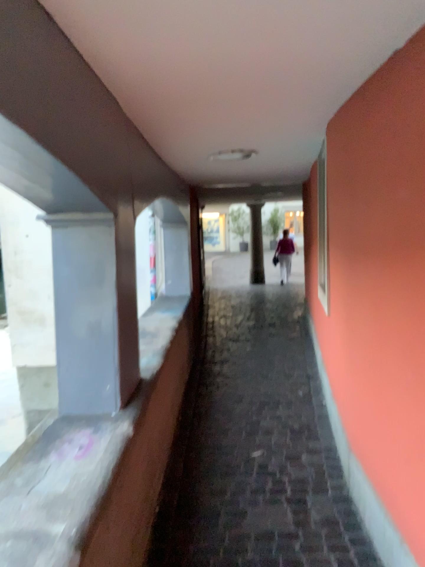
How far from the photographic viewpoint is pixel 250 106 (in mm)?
2281

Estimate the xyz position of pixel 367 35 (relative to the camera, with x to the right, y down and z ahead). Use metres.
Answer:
(0.49, -0.76, 1.49)

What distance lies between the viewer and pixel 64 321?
2074mm

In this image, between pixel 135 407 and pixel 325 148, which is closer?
pixel 135 407

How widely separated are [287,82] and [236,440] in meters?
2.14

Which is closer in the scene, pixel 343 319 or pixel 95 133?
pixel 95 133

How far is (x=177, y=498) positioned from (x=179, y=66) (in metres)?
1.99

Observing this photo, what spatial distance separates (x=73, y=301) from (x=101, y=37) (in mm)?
1093

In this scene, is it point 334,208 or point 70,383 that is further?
point 334,208

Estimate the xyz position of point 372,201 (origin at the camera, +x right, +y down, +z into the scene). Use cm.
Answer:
(65, -31, 193)

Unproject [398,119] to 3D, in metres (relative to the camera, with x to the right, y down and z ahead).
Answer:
(0.63, -0.53, 1.59)

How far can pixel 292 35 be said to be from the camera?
4.80ft

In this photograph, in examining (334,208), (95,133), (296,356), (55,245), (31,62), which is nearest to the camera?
(31,62)

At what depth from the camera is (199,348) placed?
4930 millimetres

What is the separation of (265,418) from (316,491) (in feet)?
3.16

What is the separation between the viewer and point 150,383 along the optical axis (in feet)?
8.16

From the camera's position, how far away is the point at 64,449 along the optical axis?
5.60 feet

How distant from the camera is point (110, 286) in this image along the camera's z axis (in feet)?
6.83

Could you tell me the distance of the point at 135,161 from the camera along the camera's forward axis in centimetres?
251

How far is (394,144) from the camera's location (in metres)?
1.64

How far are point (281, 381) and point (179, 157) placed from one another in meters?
2.09

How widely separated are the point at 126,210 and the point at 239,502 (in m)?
1.52

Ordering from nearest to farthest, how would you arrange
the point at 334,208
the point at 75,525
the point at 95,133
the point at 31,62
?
the point at 31,62, the point at 75,525, the point at 95,133, the point at 334,208
